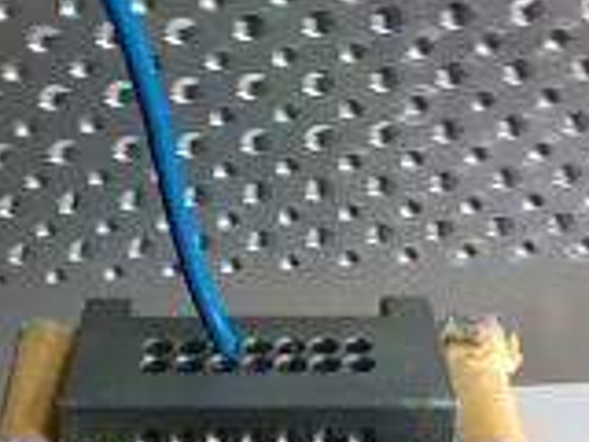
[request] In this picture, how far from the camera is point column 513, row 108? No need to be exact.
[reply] 34 cm.
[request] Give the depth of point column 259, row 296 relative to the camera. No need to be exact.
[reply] 38 cm.
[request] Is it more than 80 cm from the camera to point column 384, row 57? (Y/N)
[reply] N.
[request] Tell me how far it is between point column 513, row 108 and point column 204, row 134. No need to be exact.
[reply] 10 cm.
